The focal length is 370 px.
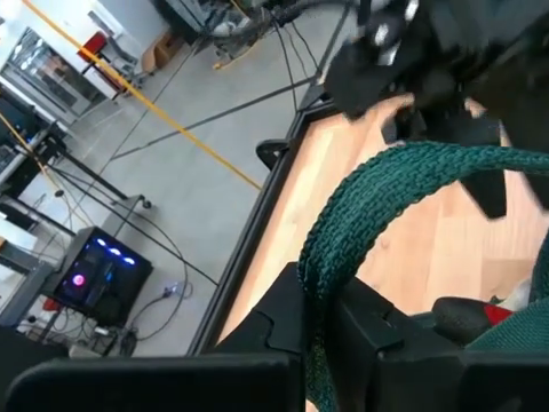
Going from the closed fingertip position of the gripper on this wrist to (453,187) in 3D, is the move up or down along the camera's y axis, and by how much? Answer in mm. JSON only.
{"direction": "up", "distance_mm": 41}

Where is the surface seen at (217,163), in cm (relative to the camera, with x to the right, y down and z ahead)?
(-44.3, -33.4, 288.8)

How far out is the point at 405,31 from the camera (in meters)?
0.19

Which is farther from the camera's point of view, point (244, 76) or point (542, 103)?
point (244, 76)

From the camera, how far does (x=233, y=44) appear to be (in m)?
4.36

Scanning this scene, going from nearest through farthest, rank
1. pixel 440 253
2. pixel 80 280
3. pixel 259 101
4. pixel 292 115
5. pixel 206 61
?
1. pixel 440 253
2. pixel 80 280
3. pixel 292 115
4. pixel 259 101
5. pixel 206 61

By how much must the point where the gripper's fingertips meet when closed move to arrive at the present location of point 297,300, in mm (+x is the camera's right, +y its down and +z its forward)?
(-4, 0, -31)

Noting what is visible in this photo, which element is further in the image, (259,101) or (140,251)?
(259,101)

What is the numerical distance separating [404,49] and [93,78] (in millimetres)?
6508

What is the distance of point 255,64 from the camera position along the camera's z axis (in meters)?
3.79

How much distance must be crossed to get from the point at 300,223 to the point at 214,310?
166mm

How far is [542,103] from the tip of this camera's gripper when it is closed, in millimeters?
161

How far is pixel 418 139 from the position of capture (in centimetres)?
26.3

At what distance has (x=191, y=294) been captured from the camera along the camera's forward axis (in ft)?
6.69

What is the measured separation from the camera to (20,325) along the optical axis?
2.20 meters

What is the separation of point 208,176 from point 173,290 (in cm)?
97.4

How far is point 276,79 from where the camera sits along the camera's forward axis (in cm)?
321.8

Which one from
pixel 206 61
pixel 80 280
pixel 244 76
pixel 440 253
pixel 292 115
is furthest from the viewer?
pixel 206 61

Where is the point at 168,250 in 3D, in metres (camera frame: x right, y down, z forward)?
(-0.720, 0.299, 2.505)

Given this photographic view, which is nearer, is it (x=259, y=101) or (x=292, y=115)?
(x=292, y=115)

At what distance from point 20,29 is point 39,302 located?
448.1cm

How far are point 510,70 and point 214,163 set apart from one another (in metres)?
2.82

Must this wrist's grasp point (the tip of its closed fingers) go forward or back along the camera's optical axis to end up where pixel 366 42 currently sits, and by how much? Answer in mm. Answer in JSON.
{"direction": "forward", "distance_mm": 86}

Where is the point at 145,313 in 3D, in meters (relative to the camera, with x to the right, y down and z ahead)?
(-0.773, 0.641, 2.201)

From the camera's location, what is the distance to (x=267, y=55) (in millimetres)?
3738

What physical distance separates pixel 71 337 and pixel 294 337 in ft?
8.58

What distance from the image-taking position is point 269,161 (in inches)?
26.28
